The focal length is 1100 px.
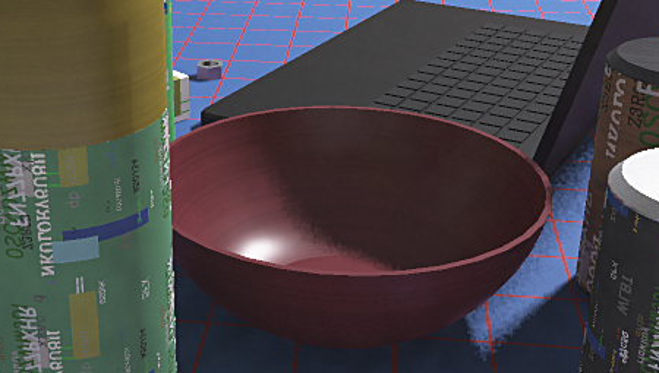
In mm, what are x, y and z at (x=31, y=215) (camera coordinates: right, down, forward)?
(-90, 9, 327)

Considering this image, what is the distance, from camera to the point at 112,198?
1.096ft

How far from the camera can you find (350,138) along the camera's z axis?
59.7 centimetres

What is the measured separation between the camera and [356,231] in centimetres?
58.5

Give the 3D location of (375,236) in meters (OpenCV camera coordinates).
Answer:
(0.024, 0.026, 0.582)

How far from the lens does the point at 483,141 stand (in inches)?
22.21

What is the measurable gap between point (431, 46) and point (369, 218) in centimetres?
32.7

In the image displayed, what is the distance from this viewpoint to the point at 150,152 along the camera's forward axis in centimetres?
34.2

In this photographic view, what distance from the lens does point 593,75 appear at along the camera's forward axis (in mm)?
636

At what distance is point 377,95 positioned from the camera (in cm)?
77.4

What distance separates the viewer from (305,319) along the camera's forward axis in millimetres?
449

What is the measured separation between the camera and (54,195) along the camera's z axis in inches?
12.79

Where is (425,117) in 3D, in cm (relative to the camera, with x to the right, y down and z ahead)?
(5.0, -3.6, 58.5)

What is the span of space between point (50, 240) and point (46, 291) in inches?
0.72
